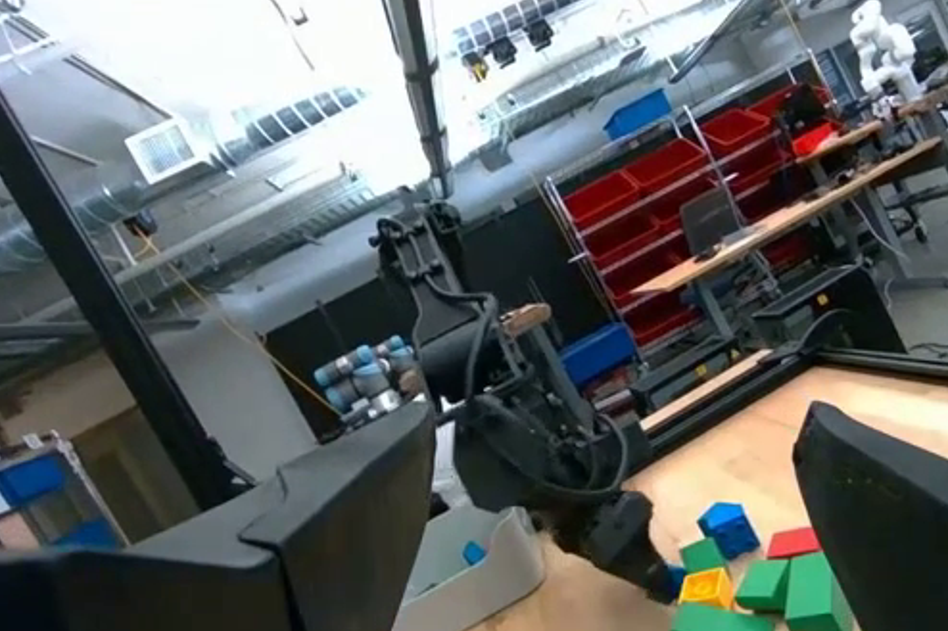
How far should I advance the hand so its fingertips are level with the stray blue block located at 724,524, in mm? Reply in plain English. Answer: Close to 317 millimeters.
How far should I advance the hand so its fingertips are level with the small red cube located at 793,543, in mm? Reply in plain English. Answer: Close to 269 millimeters.
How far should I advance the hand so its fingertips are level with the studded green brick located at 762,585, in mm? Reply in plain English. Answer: Close to 238 millimeters.
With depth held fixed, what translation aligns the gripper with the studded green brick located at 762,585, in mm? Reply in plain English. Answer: The offset is 127 millimeters to the right and 268 millimeters down.
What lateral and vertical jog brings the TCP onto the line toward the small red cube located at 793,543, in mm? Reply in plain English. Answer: 157 millimeters to the right and 259 millimeters down to line up with the small red cube located at 793,543.
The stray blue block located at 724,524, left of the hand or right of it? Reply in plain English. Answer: right
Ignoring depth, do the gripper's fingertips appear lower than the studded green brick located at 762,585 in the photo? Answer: No.
